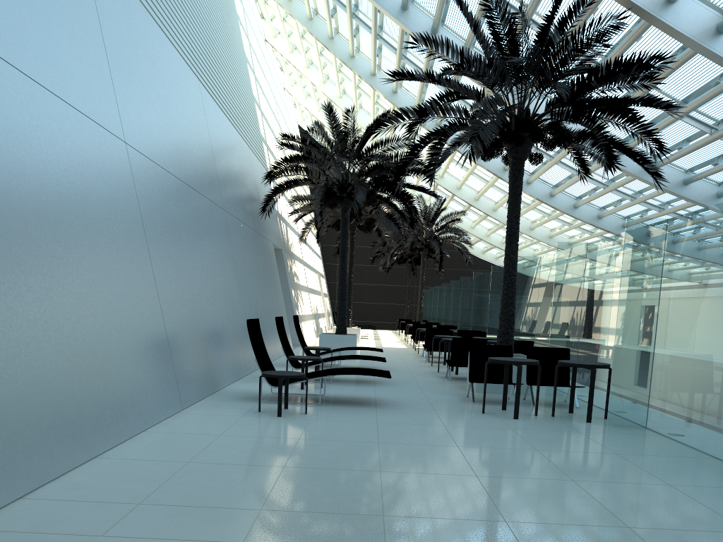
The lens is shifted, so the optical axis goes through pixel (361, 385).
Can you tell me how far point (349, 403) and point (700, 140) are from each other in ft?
35.2

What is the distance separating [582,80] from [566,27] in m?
0.96

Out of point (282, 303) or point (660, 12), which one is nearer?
point (660, 12)

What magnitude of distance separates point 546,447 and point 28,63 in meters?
6.05

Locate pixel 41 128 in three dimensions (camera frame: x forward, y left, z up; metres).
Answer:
(5.33, 2.77, 2.22)

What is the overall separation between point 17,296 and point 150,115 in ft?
16.6

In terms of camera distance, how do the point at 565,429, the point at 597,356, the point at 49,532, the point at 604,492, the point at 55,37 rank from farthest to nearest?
the point at 597,356, the point at 565,429, the point at 55,37, the point at 604,492, the point at 49,532

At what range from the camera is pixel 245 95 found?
59.4 ft

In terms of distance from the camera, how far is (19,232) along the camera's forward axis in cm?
469

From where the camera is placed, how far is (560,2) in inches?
377

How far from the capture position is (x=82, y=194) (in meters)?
5.92

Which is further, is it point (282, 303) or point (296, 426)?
point (282, 303)

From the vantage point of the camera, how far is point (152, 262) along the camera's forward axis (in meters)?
7.56

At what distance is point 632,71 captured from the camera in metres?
9.17

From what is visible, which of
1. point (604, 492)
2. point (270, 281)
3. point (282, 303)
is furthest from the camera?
point (282, 303)

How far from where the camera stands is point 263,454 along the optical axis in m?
5.64

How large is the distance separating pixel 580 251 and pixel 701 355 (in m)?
4.23

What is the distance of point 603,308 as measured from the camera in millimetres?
9621

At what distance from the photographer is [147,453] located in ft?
18.1

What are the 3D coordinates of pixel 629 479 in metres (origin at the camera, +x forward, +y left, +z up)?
(5.36, -2.33, -0.82)

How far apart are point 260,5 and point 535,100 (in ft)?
53.4

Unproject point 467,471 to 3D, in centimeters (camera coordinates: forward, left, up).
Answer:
(537, -93, -75)
